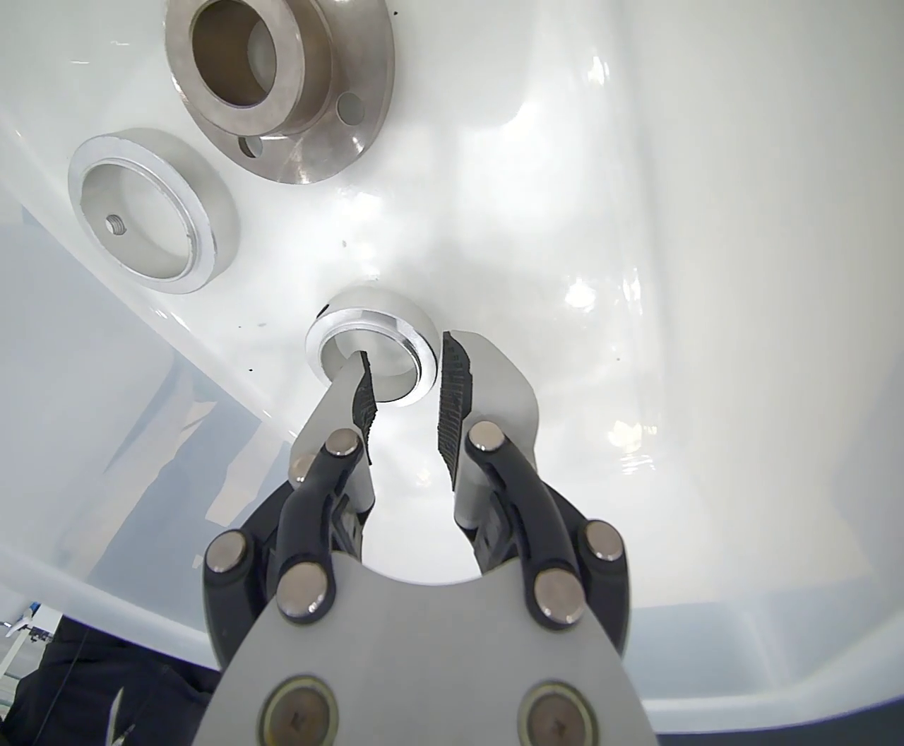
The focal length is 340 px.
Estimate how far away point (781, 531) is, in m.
0.195
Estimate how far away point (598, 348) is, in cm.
12.4
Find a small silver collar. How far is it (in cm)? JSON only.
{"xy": [369, 327], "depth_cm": 11.4}
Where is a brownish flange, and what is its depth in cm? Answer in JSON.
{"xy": [282, 92], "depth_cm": 6.5}
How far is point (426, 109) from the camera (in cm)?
8.4
